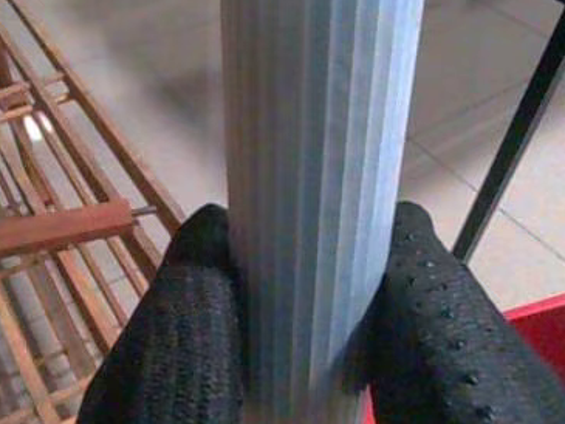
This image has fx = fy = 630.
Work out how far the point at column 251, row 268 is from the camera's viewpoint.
78 millimeters from the camera.

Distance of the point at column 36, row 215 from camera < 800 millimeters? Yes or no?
Yes.

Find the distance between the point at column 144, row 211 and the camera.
Its depth is about 426 millimeters.

